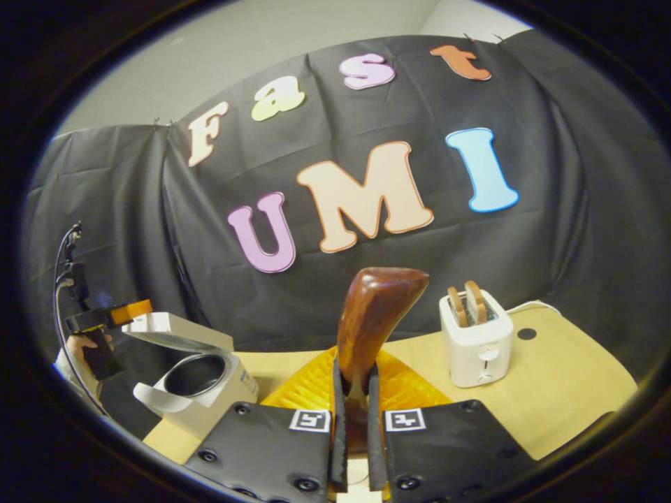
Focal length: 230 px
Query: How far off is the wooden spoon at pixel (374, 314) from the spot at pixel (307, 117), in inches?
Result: Somewhere around 32.3 inches.
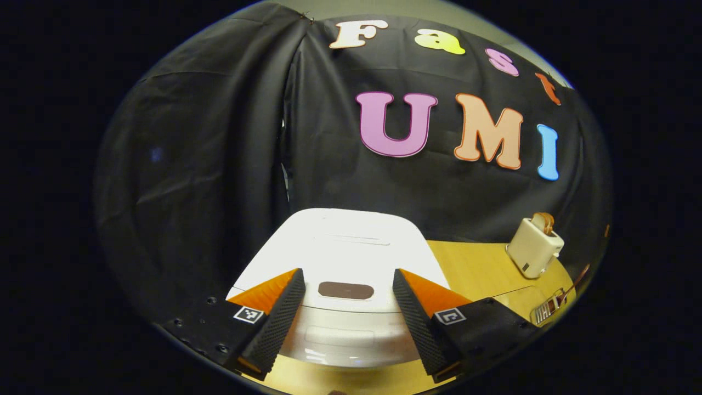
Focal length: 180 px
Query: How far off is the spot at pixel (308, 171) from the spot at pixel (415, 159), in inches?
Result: Somewhere around 16.6 inches.
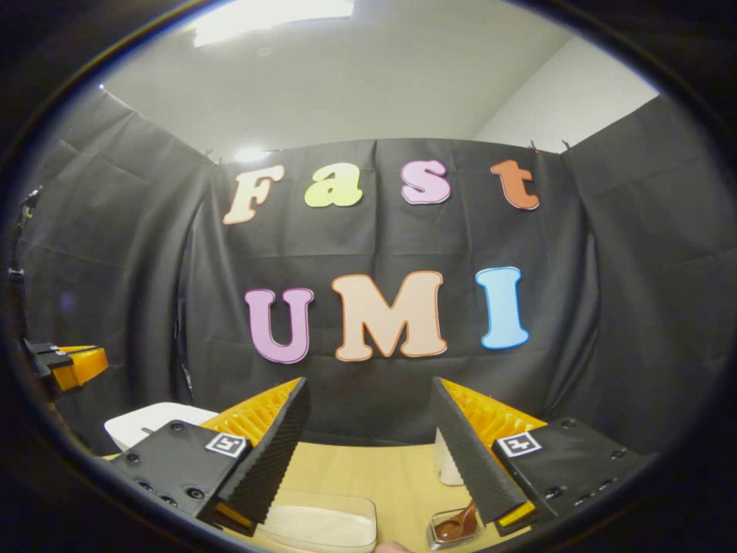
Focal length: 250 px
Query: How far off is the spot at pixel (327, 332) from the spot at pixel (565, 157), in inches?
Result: Somewhere around 68.9 inches.
